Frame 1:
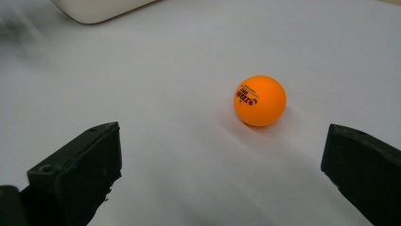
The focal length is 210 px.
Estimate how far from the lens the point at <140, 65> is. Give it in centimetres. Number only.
23.0
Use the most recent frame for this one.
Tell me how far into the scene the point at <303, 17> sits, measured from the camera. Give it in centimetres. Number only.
28.3
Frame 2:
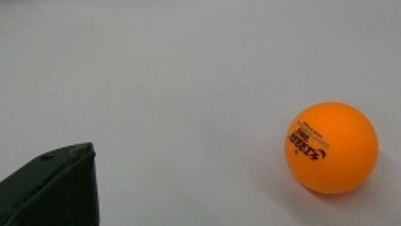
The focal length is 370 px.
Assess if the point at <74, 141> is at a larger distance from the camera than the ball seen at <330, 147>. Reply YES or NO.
YES.
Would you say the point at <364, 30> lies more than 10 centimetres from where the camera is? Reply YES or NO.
YES.
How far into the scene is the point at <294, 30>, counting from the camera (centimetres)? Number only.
24.8
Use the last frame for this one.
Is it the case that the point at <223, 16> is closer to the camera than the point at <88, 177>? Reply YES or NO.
NO.
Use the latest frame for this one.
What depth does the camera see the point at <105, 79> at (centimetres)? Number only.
23.4
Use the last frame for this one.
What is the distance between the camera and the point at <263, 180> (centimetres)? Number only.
17.1
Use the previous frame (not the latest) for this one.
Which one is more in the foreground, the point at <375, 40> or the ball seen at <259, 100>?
ball seen at <259, 100>
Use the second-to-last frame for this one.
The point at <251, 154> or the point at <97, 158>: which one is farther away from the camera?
point at <251, 154>
